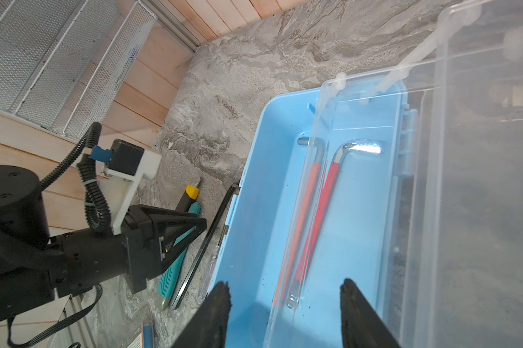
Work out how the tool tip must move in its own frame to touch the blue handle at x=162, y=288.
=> 18.1 centimeters to the left / 23.4 centimeters down / 17.5 centimeters forward.
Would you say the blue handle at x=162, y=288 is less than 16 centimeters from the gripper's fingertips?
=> No.
